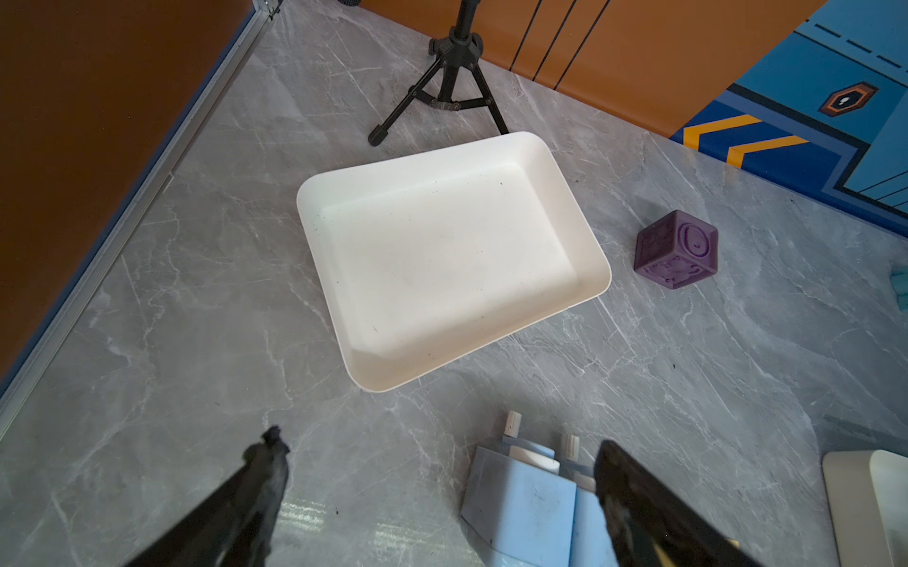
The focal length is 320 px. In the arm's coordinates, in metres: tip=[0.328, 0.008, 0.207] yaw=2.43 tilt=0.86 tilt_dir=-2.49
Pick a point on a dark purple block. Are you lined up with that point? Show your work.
Dark purple block: at (676, 258)
Going straight down, the gripper lands at: (392, 427)
Offset right in the image ≈ 0.290 m
Offset up in the image ≈ 0.157 m
Image right, in the arm's axes = (cos(yaw), sin(yaw)) = (cos(2.43), sin(2.43)) = (-0.757, 0.653)
Image up, in the arm's axes = (-sin(yaw), cos(yaw)) = (-0.653, -0.757)
Move = offset right · image right + offset up · image up = 0.290 · (-0.757, 0.653) + 0.157 · (-0.653, -0.757) = (-0.322, 0.071) m
Goal = tip + move = (0.328, 0.008) + (-0.322, 0.071) = (0.006, 0.079) m
Distance to move = √((-0.322)² + 0.071²) = 0.330 m
Lined up (within 0.02 m)? 0.330 ≥ 0.02, so no
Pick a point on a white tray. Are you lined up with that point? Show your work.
White tray: at (455, 246)
Going straight down, the gripper lands at: (392, 427)
Offset right in the image ≈ 0.057 m
Offset up in the image ≈ 0.165 m
Image right, in the arm's axes = (cos(yaw), sin(yaw)) = (cos(2.43), sin(2.43)) = (-0.757, 0.653)
Image up, in the arm's axes = (-sin(yaw), cos(yaw)) = (-0.653, -0.757)
Move = offset right · image right + offset up · image up = 0.057 · (-0.757, 0.653) + 0.165 · (-0.653, -0.757) = (-0.151, -0.088) m
Goal = tip + move = (0.328, 0.008) + (-0.151, -0.088) = (0.177, -0.080) m
Distance to move = √((-0.151)² + (-0.088)²) = 0.175 m
Lined up (within 0.02 m)? 0.175 ≥ 0.02, so no
